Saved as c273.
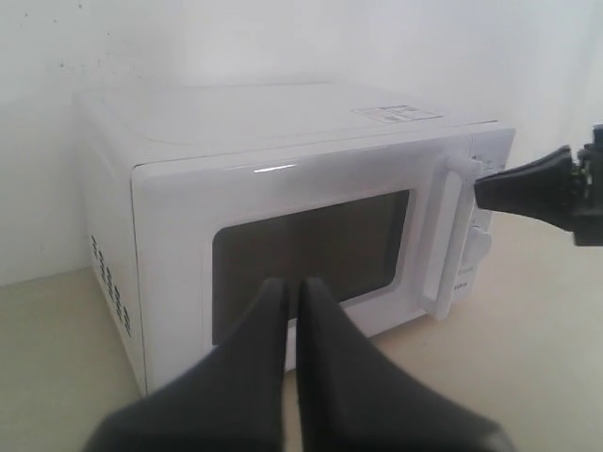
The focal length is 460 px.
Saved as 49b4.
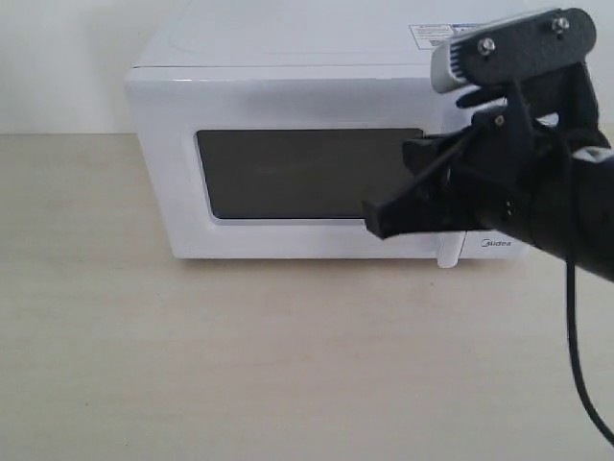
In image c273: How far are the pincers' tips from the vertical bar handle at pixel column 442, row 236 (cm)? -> 42.2
